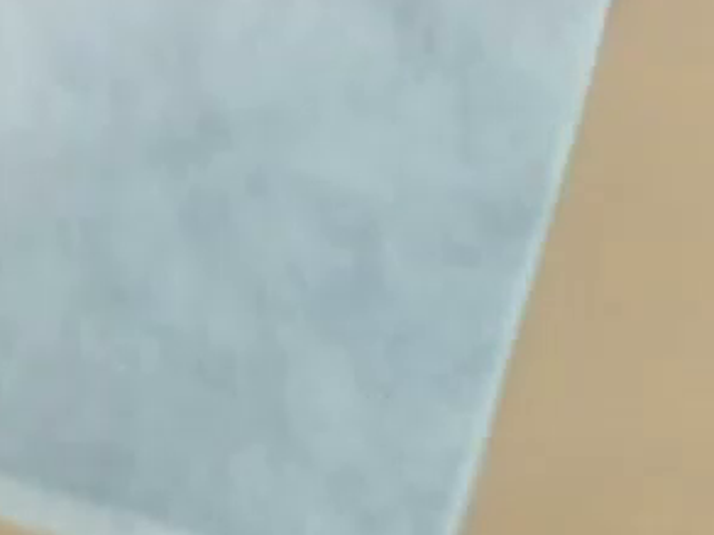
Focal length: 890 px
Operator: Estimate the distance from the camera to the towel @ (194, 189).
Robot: The towel @ (194, 189) lies at roughly 0.380 m from the camera.
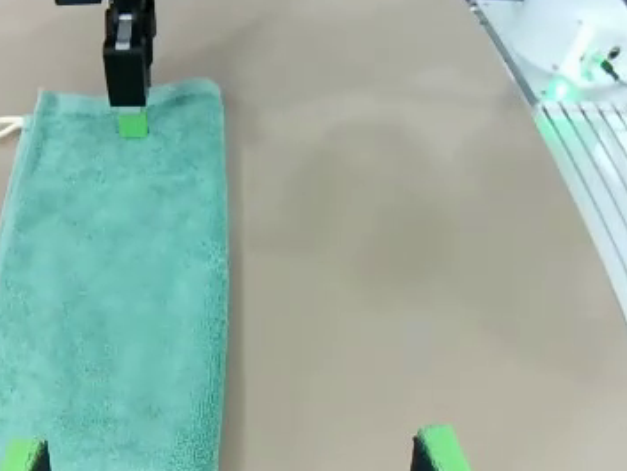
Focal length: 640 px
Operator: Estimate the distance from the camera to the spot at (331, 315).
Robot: The spot at (331, 315) lies at roughly 0.417 m from the camera.
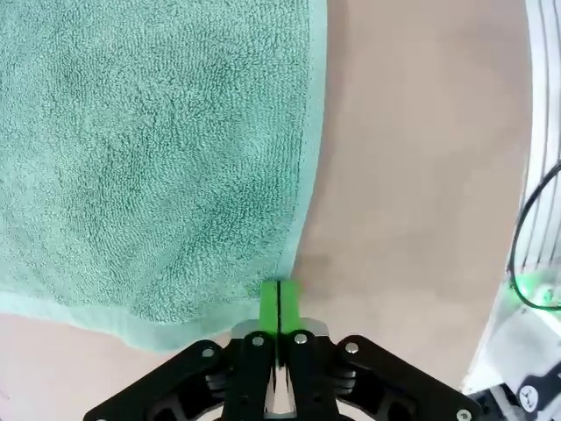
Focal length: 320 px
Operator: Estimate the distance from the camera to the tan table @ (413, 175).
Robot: The tan table @ (413, 175) lies at roughly 0.139 m from the camera.
